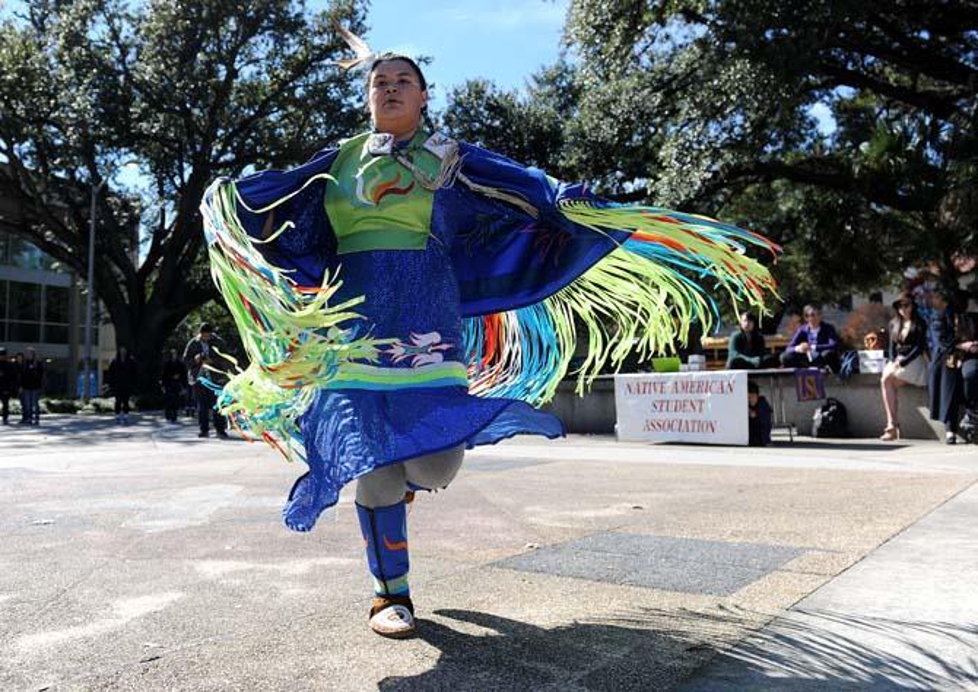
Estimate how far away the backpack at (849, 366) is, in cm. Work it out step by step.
Endpoints: (849, 349), (849, 379)
Physical span ≈ 36.3 cm
Span in the image = 379 - 349 = 30 px
Focal length ≈ 860 px
Distance = focal length · physical span / span in the image = 860 · 36.3 / 30 = 1040.6 cm
